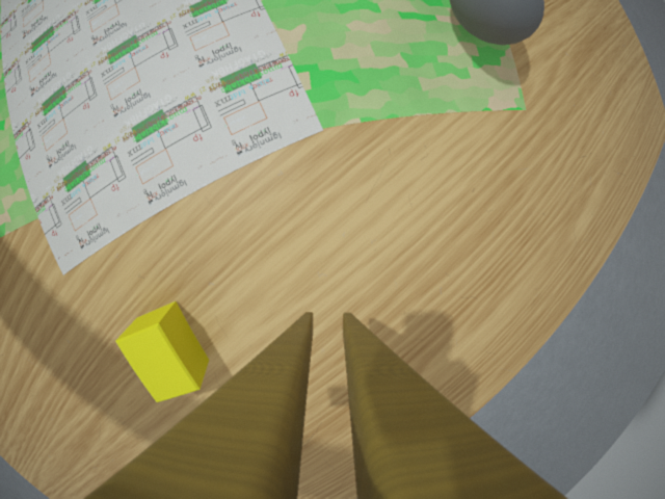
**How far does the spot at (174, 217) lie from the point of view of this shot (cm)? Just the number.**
17.3

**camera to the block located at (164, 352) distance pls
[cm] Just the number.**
15.1

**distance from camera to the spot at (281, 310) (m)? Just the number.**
0.198

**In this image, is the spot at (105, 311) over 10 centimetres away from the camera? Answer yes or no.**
Yes.

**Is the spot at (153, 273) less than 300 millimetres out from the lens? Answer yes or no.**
Yes.

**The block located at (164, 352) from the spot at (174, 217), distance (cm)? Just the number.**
8.2

